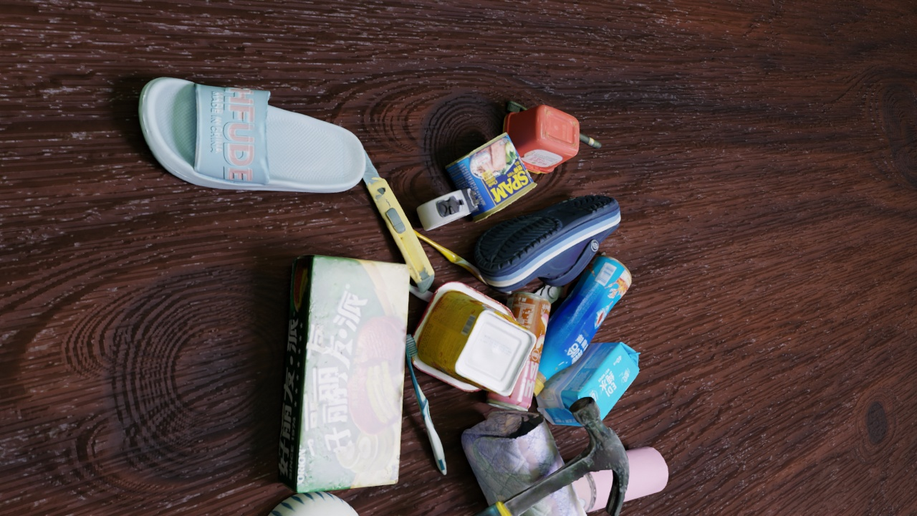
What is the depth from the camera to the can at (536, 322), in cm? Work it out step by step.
Edges: (531, 293), (506, 409)
True span across the line of sight ~ 15.2 cm
Span in pixels = sqrt((531 - 506)**2 + (409 - 293)**2) = 119 px
Focal length ~ 660 px
Depth = focal length * true span / span in pixels = 660 * 15.2 / 119 = 84.3 cm
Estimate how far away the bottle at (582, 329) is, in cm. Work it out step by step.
Edges: (624, 264), (534, 392)
True span across the line of sight ~ 21.4 cm
Span in pixels = sqrt((624 - 534)**2 + (392 - 264)**2) = 156 px
Depth = focal length * true span / span in pixels = 660 * 21.4 / 156 = 90.5 cm
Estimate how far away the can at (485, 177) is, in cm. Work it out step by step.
Edges: (456, 188), (519, 154)
True span across the line of sight ~ 9.4 cm
Span in pixels = sqrt((519 - 456)**2 + (188 - 154)**2) = 72 px
Depth = focal length * true span / span in pixels = 660 * 9.4 / 72 = 86.2 cm
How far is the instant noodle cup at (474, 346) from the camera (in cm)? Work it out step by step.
Edges: (422, 317), (523, 368)
True span across the line of sight ~ 13.0 cm
Span in pixels = sqrt((523 - 422)**2 + (368 - 317)**2) = 113 px
Depth = focal length * true span / span in pixels = 660 * 13.0 / 113 = 75.9 cm
